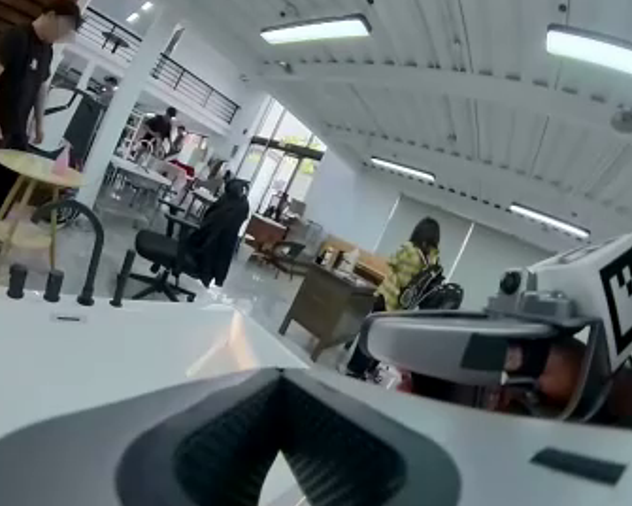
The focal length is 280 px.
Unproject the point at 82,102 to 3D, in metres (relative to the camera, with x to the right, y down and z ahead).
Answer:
(-2.572, -1.657, 2.267)

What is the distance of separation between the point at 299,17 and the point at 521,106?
2.152 metres

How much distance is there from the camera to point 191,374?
101.5 centimetres

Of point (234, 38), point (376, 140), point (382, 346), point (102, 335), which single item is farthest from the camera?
point (376, 140)

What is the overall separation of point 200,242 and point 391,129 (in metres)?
3.296

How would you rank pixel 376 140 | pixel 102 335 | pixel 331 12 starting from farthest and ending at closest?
pixel 376 140
pixel 331 12
pixel 102 335

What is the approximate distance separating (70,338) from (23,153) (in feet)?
4.595

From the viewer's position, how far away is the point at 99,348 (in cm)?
69.7

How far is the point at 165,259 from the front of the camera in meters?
1.666

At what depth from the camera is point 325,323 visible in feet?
7.760

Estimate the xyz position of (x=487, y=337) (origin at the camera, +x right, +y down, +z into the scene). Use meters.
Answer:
(0.091, 0.045, 0.141)

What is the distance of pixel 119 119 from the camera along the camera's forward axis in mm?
2369

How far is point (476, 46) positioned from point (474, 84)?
0.355m

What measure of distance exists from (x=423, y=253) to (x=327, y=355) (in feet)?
4.140

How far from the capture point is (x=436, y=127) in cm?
333.4

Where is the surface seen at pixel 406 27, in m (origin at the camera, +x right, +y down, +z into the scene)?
(0.789, -1.794, 1.884)

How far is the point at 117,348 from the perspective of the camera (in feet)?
2.457

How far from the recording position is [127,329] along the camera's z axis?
76.5cm

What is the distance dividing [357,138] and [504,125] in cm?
242.0

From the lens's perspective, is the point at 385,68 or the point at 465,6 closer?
the point at 465,6

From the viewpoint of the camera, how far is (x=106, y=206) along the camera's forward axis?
2647mm

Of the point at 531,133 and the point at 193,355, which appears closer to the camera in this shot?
the point at 193,355

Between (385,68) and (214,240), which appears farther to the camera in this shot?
(385,68)
